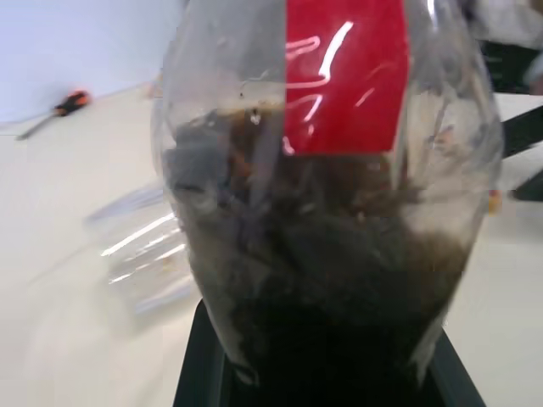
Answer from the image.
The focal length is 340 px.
Please verify whether the lens is less than 90 cm from point (55,115). Answer: yes
I want to know how far point (73,103) is from point (123,259). Answer: 46.6 cm
Point (114,262) — depth? Answer: 24.1 cm
I'd like to know the distance between point (114,262) and point (55,115). Answer: 46.5 cm
